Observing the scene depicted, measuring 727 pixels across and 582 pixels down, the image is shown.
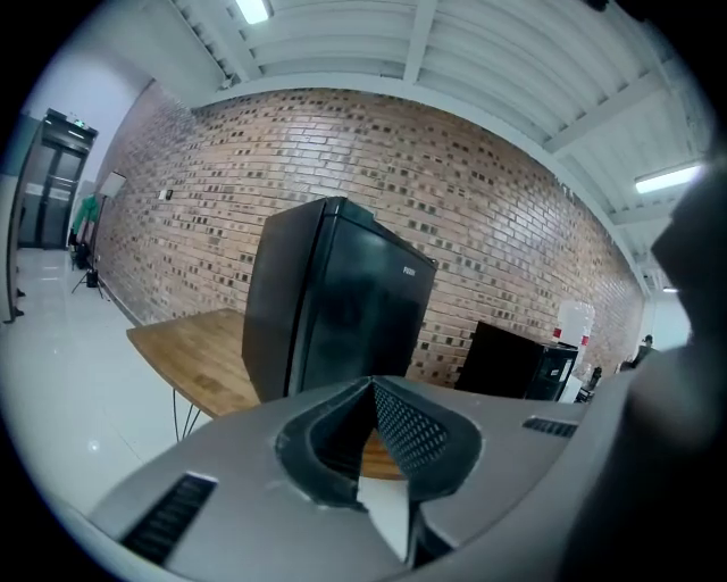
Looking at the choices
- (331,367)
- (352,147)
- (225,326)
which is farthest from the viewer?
(352,147)

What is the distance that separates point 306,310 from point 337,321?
0.052 meters

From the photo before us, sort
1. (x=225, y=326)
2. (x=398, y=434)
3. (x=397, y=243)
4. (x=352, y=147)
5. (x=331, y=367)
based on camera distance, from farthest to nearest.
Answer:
(x=352, y=147) → (x=225, y=326) → (x=397, y=243) → (x=331, y=367) → (x=398, y=434)

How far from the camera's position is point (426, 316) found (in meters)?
0.974

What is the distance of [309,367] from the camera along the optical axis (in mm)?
242

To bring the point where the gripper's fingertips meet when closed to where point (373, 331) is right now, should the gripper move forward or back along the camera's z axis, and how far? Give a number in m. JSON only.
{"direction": "forward", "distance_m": 0.218}

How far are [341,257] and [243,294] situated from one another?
104.1 cm

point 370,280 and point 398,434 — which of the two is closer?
point 398,434

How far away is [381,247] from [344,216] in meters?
0.088

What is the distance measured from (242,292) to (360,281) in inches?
40.93

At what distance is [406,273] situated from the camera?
36.6 cm

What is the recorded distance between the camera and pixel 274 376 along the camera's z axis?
280mm

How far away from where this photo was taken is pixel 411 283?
39.6 centimetres

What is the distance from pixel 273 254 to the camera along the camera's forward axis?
35.5 cm

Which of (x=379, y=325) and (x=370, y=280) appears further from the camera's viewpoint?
(x=379, y=325)

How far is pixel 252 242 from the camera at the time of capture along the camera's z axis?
93.5 centimetres

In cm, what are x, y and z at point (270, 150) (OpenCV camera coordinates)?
(-66.2, -91.4, 89.7)

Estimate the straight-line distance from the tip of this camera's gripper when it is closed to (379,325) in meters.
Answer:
0.232

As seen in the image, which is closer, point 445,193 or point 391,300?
point 391,300

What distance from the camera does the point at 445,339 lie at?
3.229 ft

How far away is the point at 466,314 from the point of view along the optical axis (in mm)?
977

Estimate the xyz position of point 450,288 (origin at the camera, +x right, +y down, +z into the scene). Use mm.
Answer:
(491, 21, 967)

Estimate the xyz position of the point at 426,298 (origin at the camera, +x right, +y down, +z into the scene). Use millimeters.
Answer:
(177, 42, 504)

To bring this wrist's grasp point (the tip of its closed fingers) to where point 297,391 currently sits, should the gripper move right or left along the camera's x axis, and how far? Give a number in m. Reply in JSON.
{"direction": "left", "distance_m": 0.123}

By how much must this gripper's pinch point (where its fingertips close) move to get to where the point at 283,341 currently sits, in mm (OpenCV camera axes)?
(-152, 44, 156)

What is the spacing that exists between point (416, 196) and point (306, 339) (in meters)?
0.997

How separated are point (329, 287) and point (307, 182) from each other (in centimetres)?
97.6
